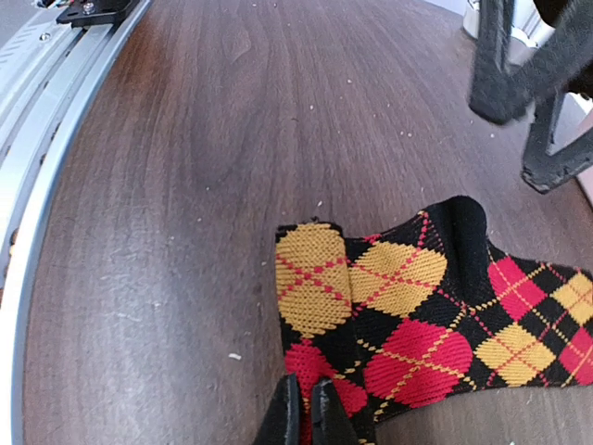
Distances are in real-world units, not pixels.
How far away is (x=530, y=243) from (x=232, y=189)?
18.1cm

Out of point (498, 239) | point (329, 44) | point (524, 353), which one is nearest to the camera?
point (524, 353)

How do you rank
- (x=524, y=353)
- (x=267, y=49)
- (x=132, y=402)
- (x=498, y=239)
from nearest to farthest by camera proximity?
1. (x=132, y=402)
2. (x=524, y=353)
3. (x=498, y=239)
4. (x=267, y=49)

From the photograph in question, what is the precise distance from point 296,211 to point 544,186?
10.6 cm

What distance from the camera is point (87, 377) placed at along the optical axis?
0.082 metres

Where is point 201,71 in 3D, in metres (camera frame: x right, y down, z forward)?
(-0.063, -0.094, 0.178)

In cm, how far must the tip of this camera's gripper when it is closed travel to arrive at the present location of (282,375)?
1.2

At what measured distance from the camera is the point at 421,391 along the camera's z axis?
9.9 centimetres

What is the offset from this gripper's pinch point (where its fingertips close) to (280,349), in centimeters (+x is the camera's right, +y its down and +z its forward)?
(-0.9, -0.9, 1.3)

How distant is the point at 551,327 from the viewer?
0.126 meters

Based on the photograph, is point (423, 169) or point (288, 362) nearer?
point (288, 362)

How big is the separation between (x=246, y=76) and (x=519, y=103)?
0.531 feet

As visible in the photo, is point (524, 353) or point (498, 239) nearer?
point (524, 353)

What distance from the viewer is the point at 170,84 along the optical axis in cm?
16.6

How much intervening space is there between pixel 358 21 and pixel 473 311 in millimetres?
292

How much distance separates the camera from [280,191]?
5.56 inches

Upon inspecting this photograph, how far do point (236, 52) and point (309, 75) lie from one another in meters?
0.055

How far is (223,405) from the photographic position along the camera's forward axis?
0.297 feet

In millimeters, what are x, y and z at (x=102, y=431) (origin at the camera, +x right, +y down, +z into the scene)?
(-67, 71, 74)

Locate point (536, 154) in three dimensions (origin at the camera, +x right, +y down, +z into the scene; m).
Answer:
(0.099, -0.028, 0.104)

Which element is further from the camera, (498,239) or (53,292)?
(498,239)

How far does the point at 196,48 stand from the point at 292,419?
0.734 feet

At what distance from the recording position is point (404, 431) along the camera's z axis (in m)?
0.096

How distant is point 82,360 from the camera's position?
8.5 cm

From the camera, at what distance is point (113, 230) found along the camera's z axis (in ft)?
0.372

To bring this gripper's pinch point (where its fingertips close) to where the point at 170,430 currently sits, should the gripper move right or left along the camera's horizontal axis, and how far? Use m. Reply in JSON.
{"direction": "left", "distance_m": 0.045}

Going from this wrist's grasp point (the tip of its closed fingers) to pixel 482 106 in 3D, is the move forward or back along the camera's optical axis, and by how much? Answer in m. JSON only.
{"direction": "back", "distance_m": 0.021}
